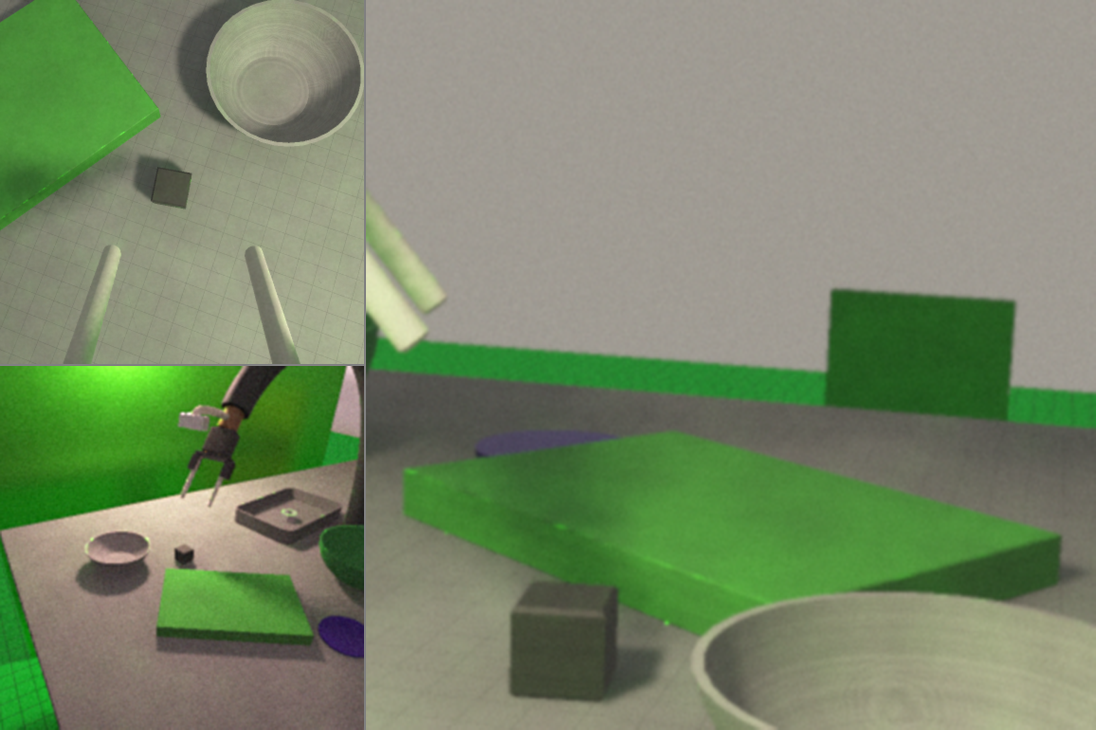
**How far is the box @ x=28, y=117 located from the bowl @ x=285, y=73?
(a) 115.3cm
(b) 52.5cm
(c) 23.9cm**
c

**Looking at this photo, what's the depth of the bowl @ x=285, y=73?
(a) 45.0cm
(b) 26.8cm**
b

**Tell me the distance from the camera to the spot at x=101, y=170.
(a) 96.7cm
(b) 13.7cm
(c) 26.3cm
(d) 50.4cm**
c

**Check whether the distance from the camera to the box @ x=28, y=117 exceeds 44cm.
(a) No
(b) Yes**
a

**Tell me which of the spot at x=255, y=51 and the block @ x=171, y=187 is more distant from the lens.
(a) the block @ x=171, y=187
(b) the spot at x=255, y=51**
b

